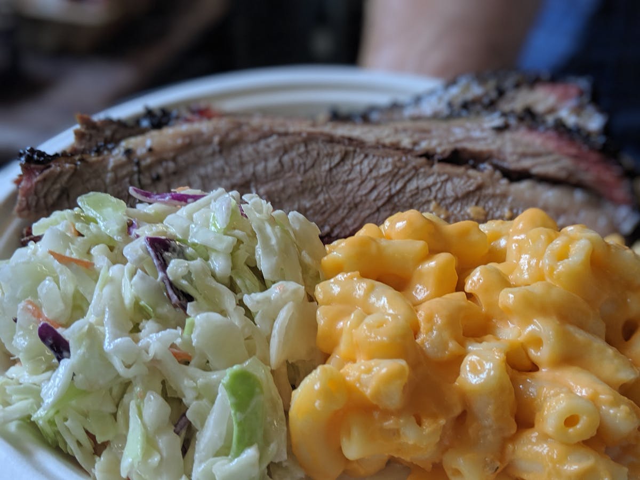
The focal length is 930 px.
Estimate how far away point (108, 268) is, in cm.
23.0
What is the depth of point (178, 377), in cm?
21.9
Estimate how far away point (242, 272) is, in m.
0.233
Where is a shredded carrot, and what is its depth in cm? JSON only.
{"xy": [71, 260], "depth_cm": 23.2}
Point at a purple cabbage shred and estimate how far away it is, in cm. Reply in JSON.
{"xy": [164, 196], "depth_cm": 25.1}
